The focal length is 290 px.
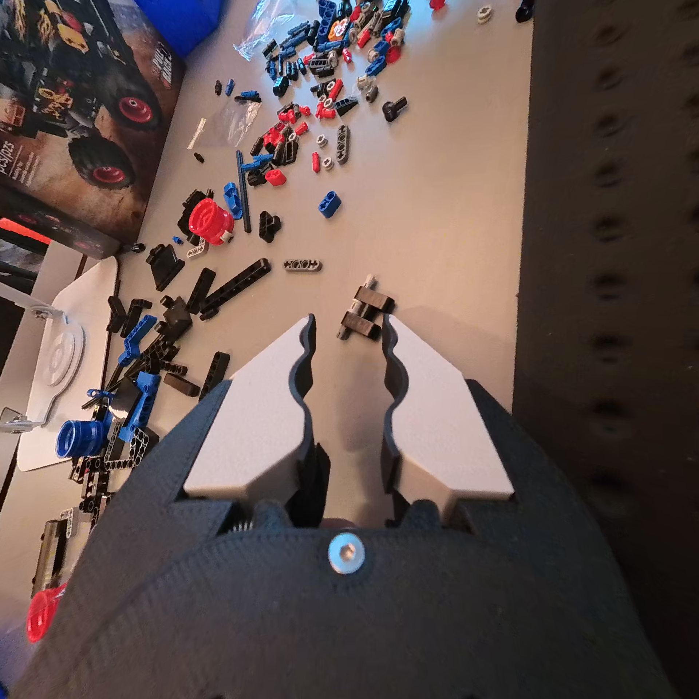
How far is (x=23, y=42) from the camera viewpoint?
0.245m

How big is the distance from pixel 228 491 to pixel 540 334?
114mm

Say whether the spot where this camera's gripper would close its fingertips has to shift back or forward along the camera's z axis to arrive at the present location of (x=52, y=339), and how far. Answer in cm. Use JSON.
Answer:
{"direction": "forward", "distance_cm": 20.8}

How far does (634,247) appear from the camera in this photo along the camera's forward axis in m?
0.099

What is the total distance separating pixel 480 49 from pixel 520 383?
0.197 metres

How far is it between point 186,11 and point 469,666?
0.571m

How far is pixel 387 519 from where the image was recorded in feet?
0.442

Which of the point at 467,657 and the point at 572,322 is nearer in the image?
the point at 467,657

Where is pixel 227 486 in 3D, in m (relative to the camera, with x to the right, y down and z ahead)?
(-0.026, 0.029, 0.063)

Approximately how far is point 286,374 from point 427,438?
0.157 ft

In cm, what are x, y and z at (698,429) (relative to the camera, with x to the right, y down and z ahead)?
(9.8, 2.3, 8.2)

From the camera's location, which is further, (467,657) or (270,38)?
(270,38)

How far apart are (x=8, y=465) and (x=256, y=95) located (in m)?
0.502

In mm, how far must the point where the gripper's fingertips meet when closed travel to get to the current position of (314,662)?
127

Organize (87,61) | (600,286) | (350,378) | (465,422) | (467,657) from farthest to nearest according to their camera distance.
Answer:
(87,61) → (350,378) → (600,286) → (465,422) → (467,657)

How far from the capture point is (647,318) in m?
0.093

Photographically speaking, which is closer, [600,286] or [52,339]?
[600,286]

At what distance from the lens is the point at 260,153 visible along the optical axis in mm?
255

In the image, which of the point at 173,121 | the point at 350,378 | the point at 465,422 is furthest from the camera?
the point at 173,121

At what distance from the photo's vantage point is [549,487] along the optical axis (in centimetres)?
6.3

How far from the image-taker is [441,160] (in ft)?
0.546

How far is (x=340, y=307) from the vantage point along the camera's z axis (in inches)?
6.92

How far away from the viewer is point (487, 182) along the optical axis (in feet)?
0.492

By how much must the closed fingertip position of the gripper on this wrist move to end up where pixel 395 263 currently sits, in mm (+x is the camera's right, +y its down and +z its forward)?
(26, -33, 14)

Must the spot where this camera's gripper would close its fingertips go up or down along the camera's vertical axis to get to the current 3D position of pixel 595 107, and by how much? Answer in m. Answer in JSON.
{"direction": "up", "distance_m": 0.080}

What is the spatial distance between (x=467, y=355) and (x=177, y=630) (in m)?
0.128

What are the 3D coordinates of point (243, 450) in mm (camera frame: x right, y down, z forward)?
(-26, 24, 71)
